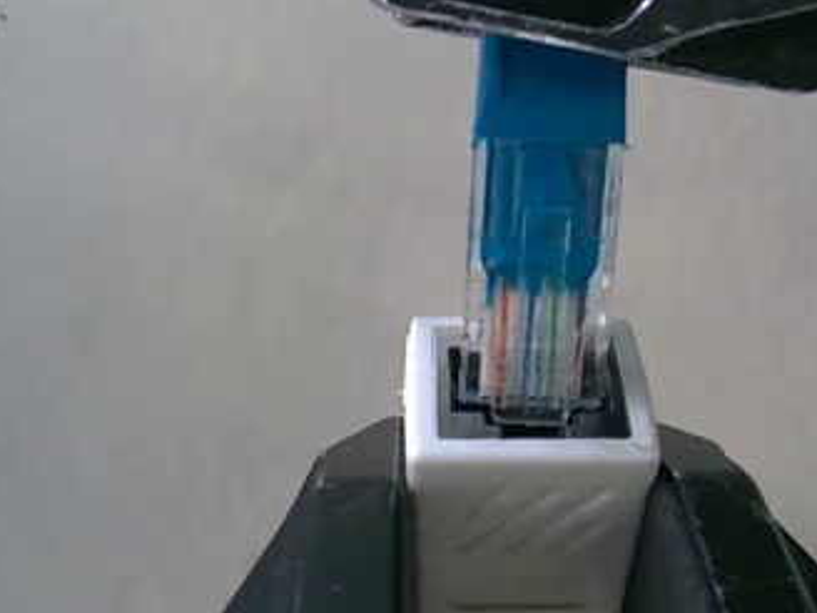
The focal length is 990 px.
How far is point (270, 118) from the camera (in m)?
0.13
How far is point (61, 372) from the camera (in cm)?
11.7
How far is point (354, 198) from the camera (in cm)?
13.1
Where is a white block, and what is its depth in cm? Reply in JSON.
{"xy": [529, 522], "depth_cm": 8.1}
